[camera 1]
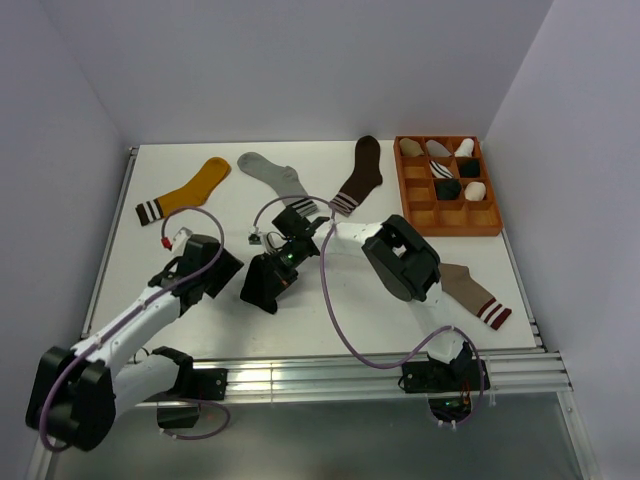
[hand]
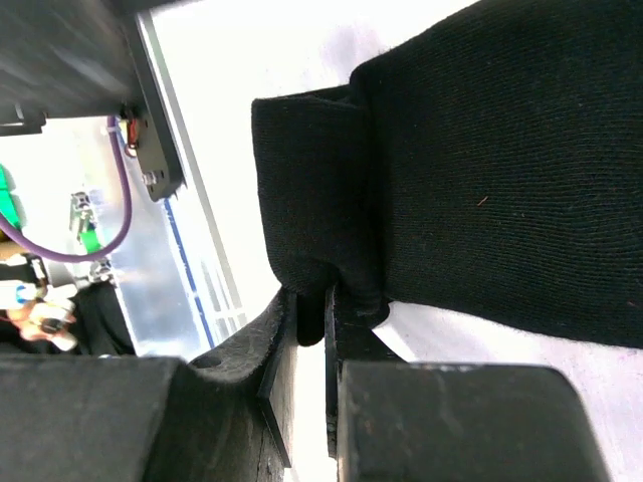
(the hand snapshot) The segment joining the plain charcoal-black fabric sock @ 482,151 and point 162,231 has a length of 34 cm.
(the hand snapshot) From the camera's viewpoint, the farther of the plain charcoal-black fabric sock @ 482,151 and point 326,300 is point 326,300.
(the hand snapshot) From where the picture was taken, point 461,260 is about 11 cm away.
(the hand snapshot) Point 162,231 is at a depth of 37 cm.
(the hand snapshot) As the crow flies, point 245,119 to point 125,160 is 28 cm.
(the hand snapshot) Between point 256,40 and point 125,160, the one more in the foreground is point 256,40.
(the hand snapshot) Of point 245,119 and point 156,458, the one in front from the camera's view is point 156,458.
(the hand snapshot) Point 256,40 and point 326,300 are 12 cm apart.
